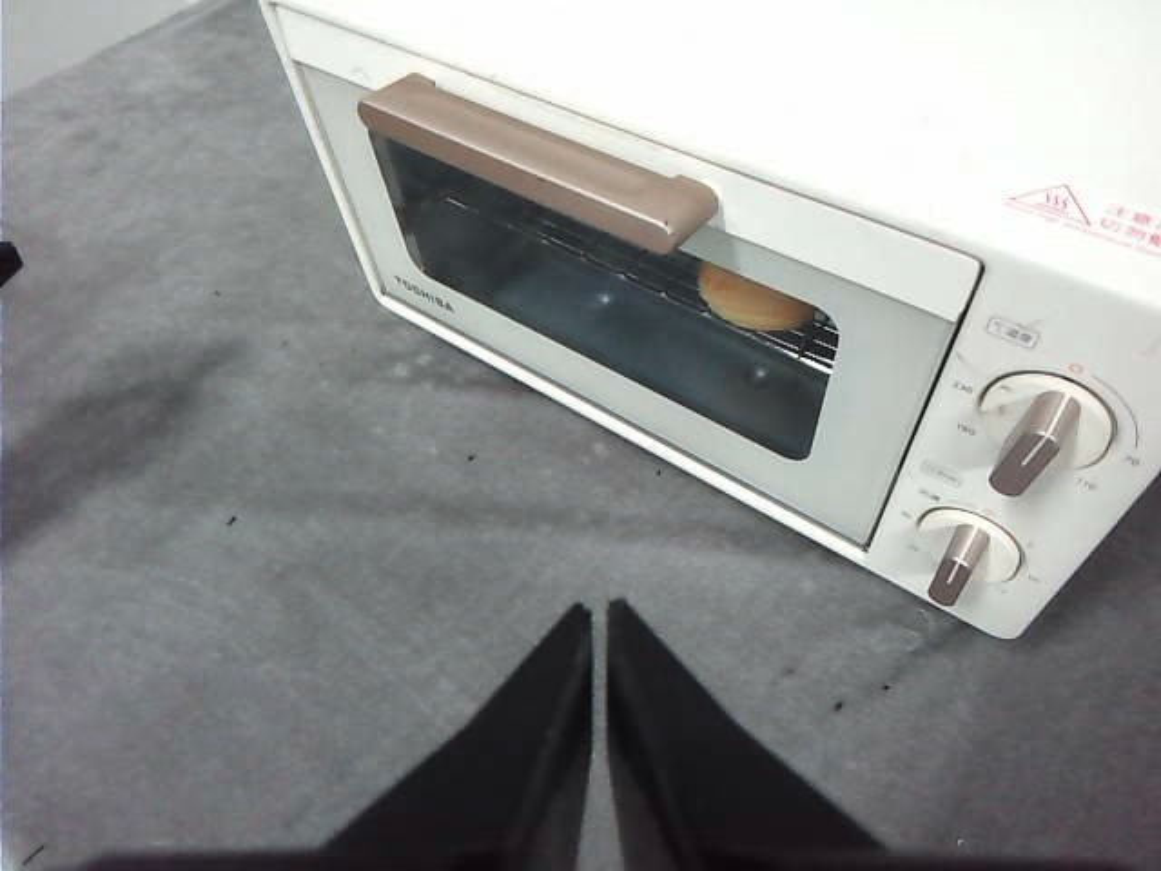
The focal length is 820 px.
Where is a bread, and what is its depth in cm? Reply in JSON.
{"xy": [748, 303], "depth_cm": 32.9}
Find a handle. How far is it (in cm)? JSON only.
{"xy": [650, 209], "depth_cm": 24.4}
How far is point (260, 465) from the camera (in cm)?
43.4
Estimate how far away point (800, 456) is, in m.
0.331
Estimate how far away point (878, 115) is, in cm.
24.6
